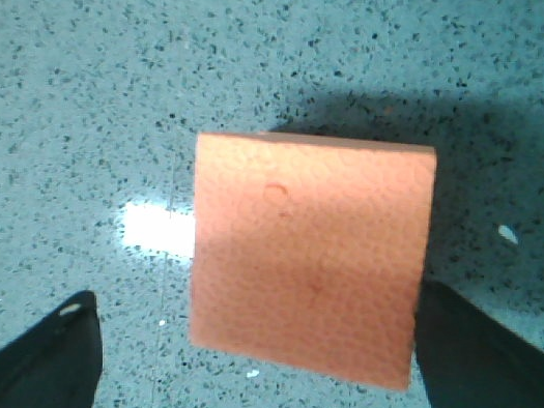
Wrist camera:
Looking at pixel (211, 17) and pixel (225, 183), the one further back is pixel (211, 17).
The camera sees pixel (256, 0) at a depth of 19cm.
Going straight from pixel (206, 168) to pixel (349, 285) covers 4cm.
Pixel (349, 285) appears at a camera distance of 12cm.
Pixel (249, 310) has a depth from the camera of 13cm.
